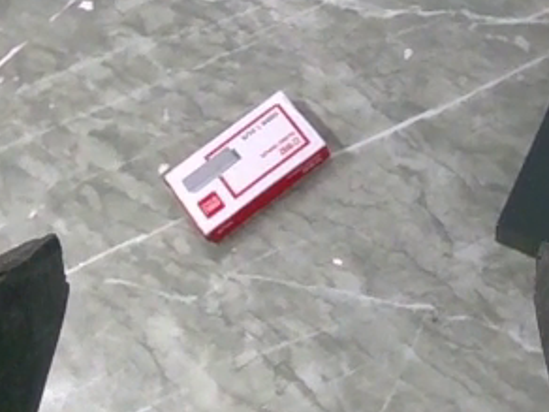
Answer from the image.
Query: Looking at this picture, how long is the box located at (258, 158)? Roughly is fine.
Result: Roughly 68 mm at its longest.
Query: How far off is the box located at (258, 158) from whoever took this picture? Roughly is fine.
Result: That's 374 mm.
